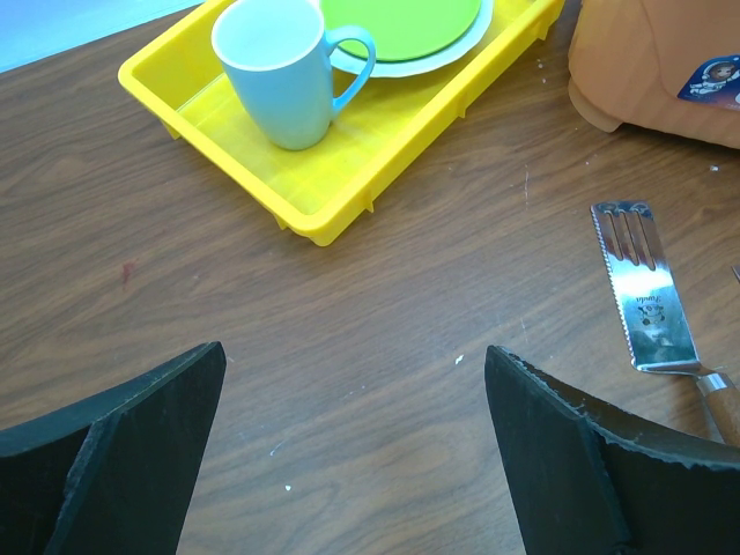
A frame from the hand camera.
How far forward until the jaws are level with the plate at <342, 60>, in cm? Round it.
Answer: 33 centimeters
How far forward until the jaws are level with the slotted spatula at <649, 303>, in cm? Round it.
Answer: 13 centimeters
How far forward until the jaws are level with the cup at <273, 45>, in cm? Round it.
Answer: 29 centimeters
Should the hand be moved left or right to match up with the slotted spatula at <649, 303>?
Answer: right
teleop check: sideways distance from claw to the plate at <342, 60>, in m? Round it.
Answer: 0.02 meters to the left
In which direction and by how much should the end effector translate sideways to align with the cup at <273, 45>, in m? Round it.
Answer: 0.07 meters to the left
